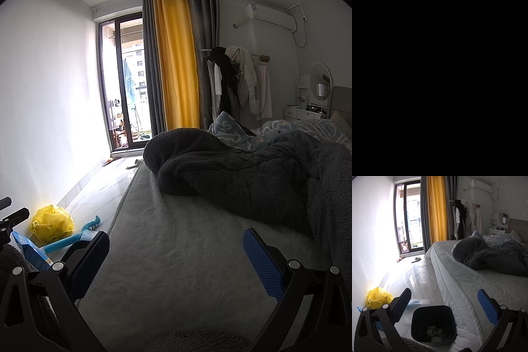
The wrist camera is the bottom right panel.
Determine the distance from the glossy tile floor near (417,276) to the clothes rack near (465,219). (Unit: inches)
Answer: 67.6
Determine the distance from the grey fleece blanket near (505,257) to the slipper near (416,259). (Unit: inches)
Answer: 68.3
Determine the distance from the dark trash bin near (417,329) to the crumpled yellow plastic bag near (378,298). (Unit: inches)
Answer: 24.2
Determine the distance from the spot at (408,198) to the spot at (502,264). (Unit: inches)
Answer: 103.1
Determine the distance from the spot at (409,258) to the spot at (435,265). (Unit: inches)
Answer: 57.0
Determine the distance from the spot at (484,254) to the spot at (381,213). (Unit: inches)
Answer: 70.7
